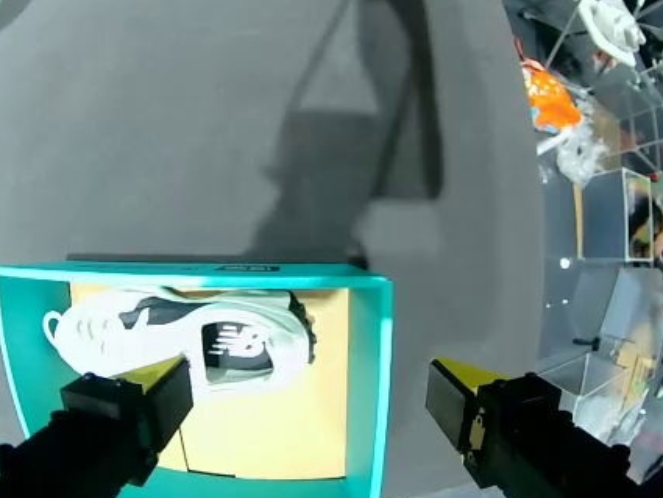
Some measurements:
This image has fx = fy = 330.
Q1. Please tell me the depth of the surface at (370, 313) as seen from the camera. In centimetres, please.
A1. 27.0 cm

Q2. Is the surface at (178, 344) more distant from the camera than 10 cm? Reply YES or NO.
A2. YES

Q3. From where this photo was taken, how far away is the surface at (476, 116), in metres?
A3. 0.387 m

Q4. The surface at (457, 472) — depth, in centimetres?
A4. 39.1 cm

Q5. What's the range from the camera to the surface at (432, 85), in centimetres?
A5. 37.9 cm

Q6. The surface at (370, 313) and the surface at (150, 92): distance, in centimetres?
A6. 36.7 cm

